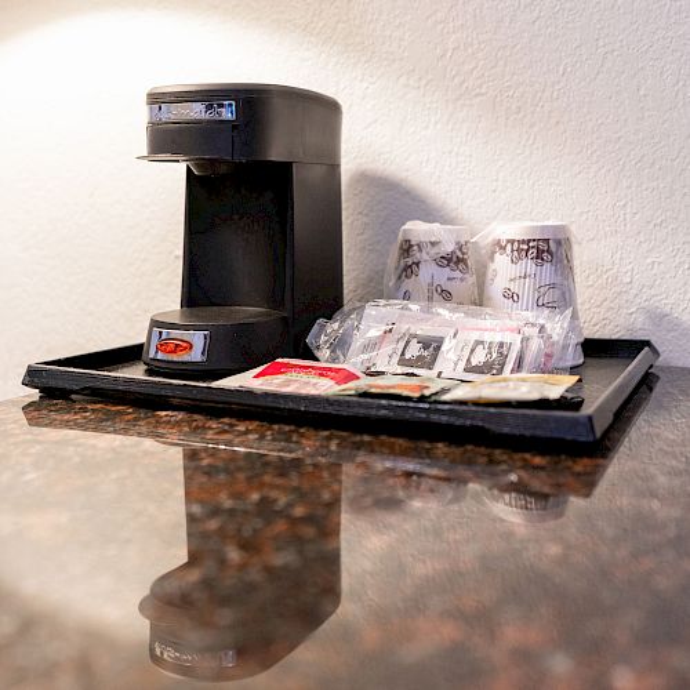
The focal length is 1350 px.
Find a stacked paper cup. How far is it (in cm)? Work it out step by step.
Location: (531, 272)
Opposite edges: (500, 224), (583, 360)
Size in the image = √((583 - 500)² + (360 - 224)²) = 159 px
Real size ≈ 12.1 cm
Depth = focal length · real size / size in the image = 1350 · 12.1 / 159 = 102.7 cm
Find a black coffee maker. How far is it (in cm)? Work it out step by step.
Location: (250, 222)
Opposite edges: (239, 369), (255, 84)
Size in the image = √((255 - 239)² + (369 - 84)²) = 285 px
Real size ≈ 22.1 cm
Depth = focal length · real size / size in the image = 1350 · 22.1 / 285 = 104.7 cm
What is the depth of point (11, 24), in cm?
130.7
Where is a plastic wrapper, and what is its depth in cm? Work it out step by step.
Location: (442, 341)
Opposite edges: (309, 336), (569, 344)
Size in the image = √((569 - 309)² + (344 - 336)²) = 260 px
Real size ≈ 18.9 cm
Depth = focal length · real size / size in the image = 1350 · 18.9 / 260 = 98.1 cm
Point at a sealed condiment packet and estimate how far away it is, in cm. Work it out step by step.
Location: (294, 377)
Opposite edges: (213, 384), (363, 374)
Size in the image = √((363 - 213)² + (384 - 374)²) = 150 px
Real size ≈ 10.5 cm
Depth = focal length · real size / size in the image = 1350 · 10.5 / 150 = 94.5 cm
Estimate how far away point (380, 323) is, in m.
1.020
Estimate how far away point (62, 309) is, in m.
1.322
